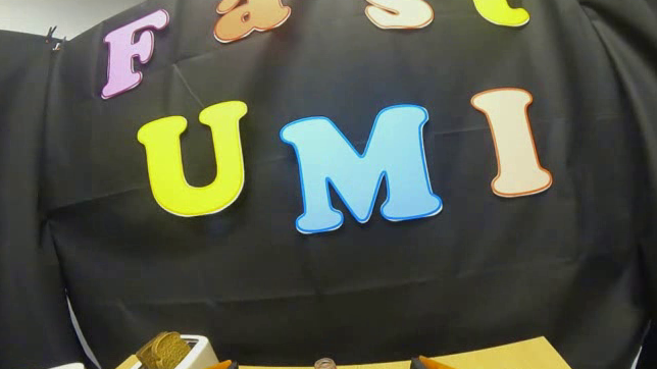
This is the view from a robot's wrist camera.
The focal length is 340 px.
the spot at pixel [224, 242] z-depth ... 79 centimetres
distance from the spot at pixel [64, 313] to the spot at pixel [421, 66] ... 131 centimetres
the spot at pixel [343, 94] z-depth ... 78 centimetres
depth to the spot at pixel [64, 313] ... 70 centimetres
